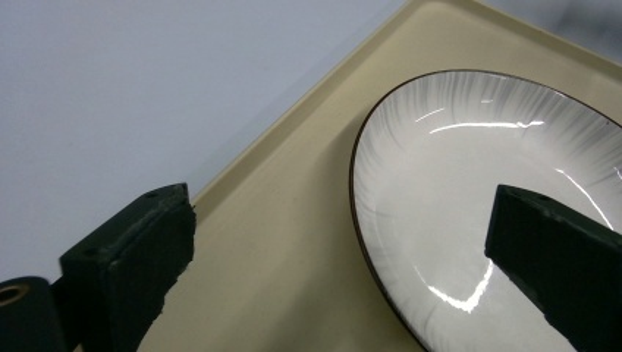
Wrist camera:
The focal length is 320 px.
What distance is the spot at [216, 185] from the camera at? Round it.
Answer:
The camera sees the spot at [216, 185] at a depth of 16cm.
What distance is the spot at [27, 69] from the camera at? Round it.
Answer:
The camera sees the spot at [27, 69] at a depth of 20cm.
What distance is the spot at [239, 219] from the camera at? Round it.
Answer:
The camera sees the spot at [239, 219] at a depth of 16cm.
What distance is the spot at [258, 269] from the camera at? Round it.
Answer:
The camera sees the spot at [258, 269] at a depth of 15cm.
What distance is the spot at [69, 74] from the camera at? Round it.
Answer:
The camera sees the spot at [69, 74] at a depth of 20cm.
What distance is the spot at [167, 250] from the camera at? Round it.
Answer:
The camera sees the spot at [167, 250] at a depth of 8cm.
